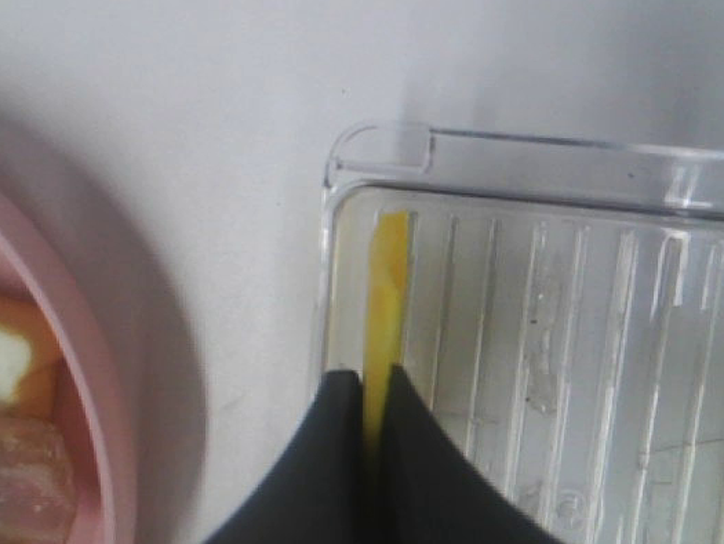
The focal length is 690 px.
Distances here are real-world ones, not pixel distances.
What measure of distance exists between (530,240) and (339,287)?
52 millimetres

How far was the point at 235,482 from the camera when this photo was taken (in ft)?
0.66

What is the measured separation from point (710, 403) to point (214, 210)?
13.9 centimetres

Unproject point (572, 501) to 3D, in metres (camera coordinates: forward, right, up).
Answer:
(0.189, 0.056, -0.061)

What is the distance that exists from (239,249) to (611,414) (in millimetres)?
108

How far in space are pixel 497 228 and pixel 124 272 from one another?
0.10 metres

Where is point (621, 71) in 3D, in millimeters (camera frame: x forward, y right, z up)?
(170, 64, 50)

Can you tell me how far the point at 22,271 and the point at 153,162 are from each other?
47 mm

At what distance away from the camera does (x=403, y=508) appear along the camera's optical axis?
0.260ft

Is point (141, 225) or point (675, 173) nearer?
point (675, 173)

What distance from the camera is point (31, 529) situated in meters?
0.18

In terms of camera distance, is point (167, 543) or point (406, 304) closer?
point (406, 304)

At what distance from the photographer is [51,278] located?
168mm

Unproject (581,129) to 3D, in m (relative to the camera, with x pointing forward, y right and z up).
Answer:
(0.174, 0.055, 0.036)

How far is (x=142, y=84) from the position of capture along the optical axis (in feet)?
0.61

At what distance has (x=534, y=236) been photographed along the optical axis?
0.18 meters

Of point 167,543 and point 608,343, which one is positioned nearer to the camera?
point 608,343

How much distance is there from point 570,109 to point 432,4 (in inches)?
1.73

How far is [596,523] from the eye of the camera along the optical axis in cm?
18.9

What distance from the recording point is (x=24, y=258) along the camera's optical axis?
0.16 meters

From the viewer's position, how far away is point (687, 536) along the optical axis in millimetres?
187
